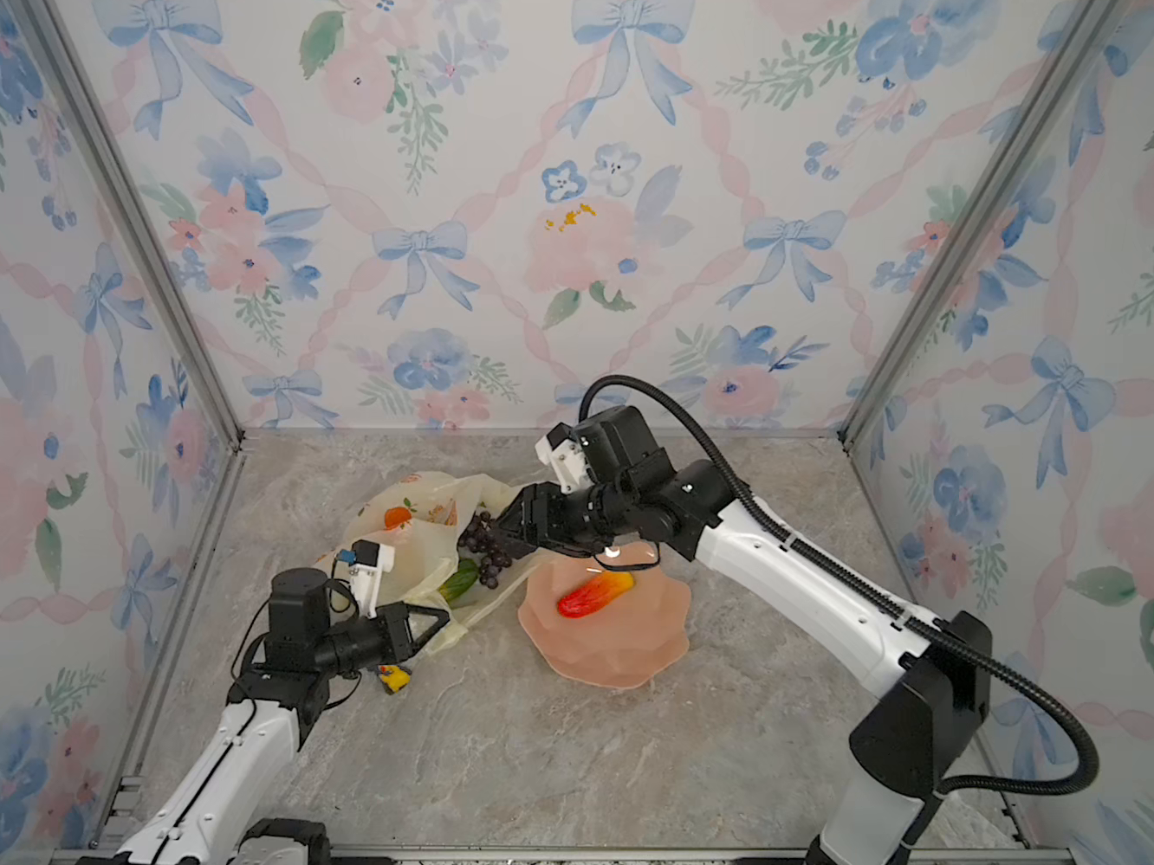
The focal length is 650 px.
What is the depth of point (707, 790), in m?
0.837
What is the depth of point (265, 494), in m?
1.147
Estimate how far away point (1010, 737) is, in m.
0.889
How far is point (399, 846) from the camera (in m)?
0.801
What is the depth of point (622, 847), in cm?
79.7
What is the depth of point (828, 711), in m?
0.904
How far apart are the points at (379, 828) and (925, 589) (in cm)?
93.7
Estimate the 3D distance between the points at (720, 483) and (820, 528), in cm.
64.6
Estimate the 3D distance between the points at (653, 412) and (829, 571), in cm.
79.4
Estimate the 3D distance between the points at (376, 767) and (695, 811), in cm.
41.4
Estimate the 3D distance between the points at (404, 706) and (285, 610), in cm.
32.4
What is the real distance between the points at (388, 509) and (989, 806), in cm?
90.9
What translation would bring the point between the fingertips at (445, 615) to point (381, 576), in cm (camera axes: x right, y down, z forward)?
-7.0, -5.5, -5.3
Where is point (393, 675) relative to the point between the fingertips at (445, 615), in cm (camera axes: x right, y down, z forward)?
-8.1, 10.1, 9.2
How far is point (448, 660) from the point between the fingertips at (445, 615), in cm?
16.1
